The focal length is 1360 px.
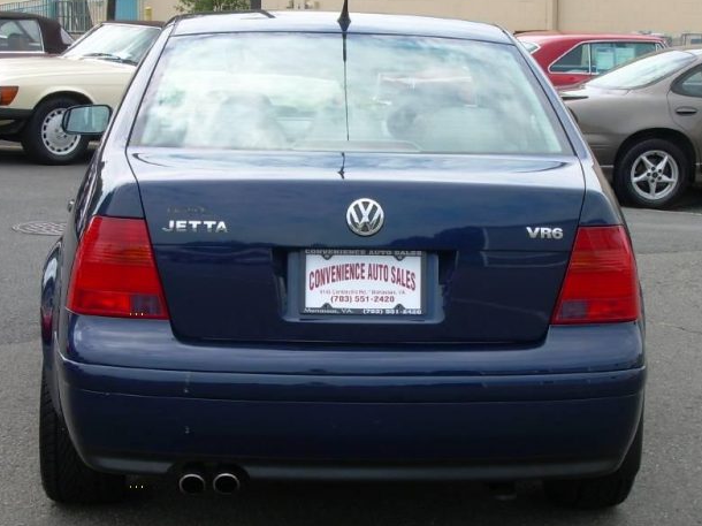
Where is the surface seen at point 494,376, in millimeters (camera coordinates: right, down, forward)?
(367, 292, 3474)

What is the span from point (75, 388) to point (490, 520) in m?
1.49

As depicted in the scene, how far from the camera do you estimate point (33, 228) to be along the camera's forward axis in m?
9.79

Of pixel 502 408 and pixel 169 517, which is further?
pixel 169 517

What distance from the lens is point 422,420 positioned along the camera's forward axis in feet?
11.3

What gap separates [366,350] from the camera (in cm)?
349

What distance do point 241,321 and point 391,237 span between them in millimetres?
444

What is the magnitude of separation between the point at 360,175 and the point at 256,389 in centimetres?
62

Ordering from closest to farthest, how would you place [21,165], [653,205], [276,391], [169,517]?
[276,391], [169,517], [653,205], [21,165]

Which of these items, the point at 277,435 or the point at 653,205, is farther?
the point at 653,205

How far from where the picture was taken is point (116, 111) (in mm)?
4221

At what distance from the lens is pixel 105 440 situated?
351cm

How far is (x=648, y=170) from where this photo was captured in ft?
39.2

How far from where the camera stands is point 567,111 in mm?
4411

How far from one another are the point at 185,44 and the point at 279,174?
1.09 meters

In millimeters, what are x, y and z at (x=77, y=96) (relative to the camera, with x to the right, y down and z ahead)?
(-2838, -1733, 14088)

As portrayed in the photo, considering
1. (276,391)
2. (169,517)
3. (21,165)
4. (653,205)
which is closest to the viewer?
(276,391)

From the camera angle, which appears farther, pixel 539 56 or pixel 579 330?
pixel 539 56

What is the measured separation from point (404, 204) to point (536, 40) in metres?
13.0

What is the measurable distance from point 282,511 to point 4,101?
10241 millimetres

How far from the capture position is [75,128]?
5.59 metres

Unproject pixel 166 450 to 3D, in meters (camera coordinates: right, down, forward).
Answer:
(-0.48, 0.48, 3.49)

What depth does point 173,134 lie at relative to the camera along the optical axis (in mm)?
3974
